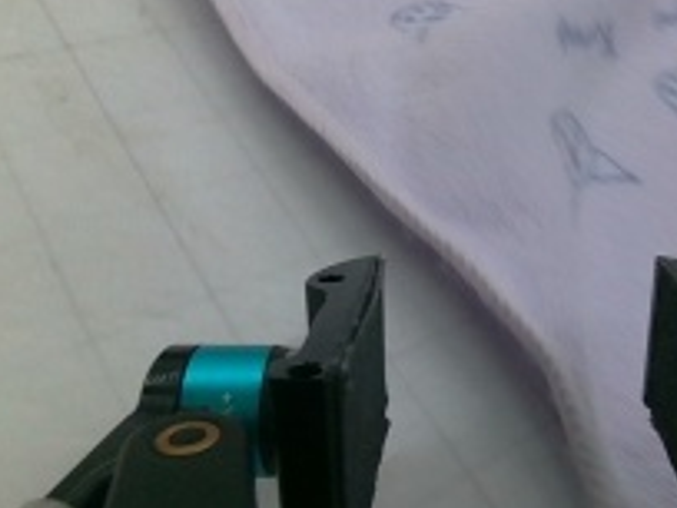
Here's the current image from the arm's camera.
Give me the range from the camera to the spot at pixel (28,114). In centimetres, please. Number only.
15.1

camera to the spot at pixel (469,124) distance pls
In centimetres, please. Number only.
16.0

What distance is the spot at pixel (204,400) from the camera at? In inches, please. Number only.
3.0

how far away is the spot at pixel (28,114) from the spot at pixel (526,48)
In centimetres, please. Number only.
11.3

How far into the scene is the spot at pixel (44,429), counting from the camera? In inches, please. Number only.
4.4

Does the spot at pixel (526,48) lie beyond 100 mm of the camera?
yes

